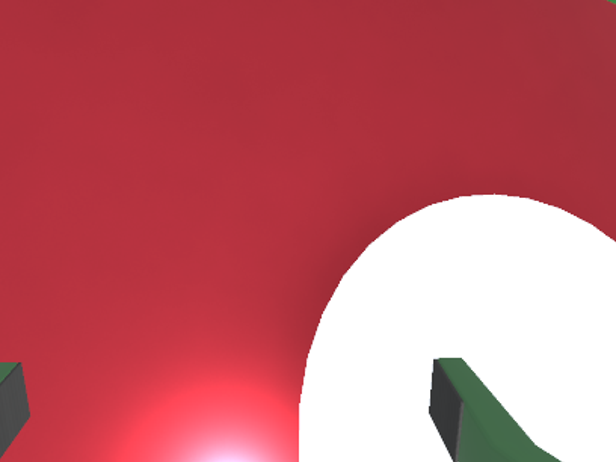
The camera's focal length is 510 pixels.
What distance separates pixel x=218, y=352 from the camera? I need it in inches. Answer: 6.8 in
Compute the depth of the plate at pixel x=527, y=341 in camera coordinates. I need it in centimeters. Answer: 21.1 cm
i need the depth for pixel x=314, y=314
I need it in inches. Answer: 7.4 in
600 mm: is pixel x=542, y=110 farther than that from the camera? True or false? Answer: False
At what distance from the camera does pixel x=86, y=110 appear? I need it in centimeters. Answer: 17.8 cm
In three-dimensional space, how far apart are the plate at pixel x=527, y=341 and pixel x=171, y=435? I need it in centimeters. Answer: 14.3 cm
